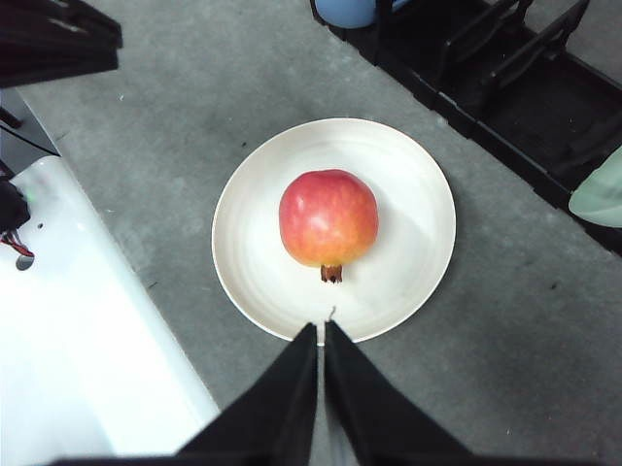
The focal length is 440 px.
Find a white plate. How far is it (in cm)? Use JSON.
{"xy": [282, 293], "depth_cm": 36.5}
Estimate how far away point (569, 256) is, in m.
0.341
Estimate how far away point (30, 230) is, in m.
0.441
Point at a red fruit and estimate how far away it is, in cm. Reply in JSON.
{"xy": [328, 209], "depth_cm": 30.9}
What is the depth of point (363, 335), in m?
0.327
